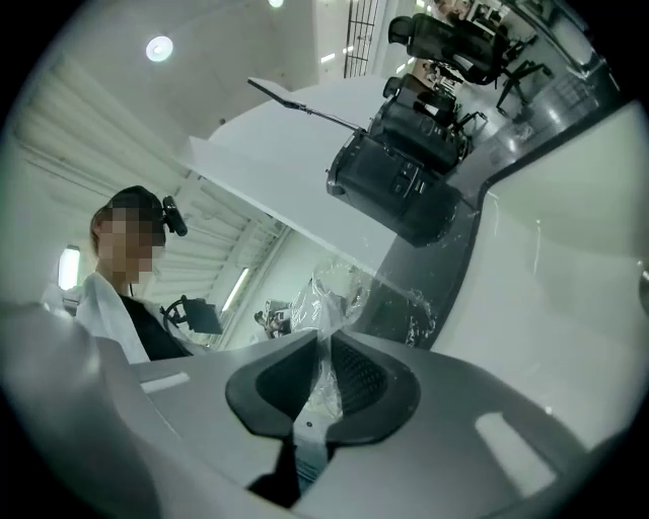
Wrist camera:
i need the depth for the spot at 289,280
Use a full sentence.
The spot at 289,280 lies at roughly 166.4in from the camera.

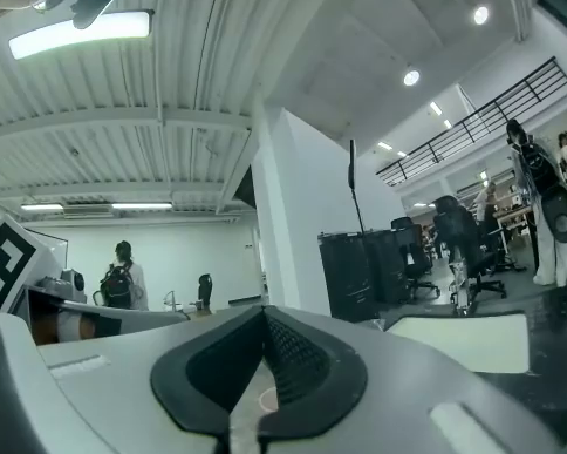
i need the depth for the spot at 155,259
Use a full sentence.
The spot at 155,259 lies at roughly 137.9in from the camera.

